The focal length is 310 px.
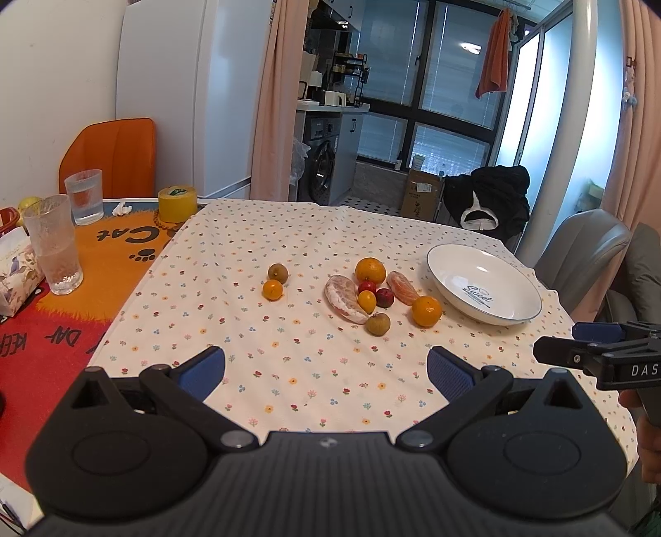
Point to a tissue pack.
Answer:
[15, 269]

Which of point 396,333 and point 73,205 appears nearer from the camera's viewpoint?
point 396,333

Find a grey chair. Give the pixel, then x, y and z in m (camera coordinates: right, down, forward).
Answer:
(578, 252), at (1.056, -0.100, 0.971)

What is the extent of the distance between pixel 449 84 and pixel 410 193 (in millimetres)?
1152

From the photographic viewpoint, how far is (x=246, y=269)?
16.75 inches

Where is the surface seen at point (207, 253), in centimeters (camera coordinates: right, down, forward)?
(-17.3, -3.4, 41.9)

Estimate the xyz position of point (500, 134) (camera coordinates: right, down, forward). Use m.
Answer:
(1.512, -1.242, 2.179)

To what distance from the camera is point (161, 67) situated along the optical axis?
0.801 metres

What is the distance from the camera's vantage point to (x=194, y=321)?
1.066ft

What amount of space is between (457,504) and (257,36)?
1.357 meters

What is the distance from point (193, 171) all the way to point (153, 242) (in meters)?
0.634

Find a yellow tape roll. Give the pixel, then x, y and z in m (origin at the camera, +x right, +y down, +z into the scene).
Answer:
(178, 203), at (-0.277, -0.134, 0.512)

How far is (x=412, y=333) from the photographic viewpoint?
369 mm

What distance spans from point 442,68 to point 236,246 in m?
2.815

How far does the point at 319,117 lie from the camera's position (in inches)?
68.04

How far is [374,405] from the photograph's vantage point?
0.899ft

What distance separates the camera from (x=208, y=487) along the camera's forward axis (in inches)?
1.70

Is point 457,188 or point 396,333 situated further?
point 457,188

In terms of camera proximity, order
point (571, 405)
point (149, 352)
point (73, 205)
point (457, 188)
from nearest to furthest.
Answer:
point (571, 405)
point (149, 352)
point (73, 205)
point (457, 188)

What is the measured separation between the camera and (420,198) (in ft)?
8.301

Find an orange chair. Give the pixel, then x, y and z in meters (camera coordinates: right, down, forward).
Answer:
(110,155), at (-0.822, -0.456, 0.882)
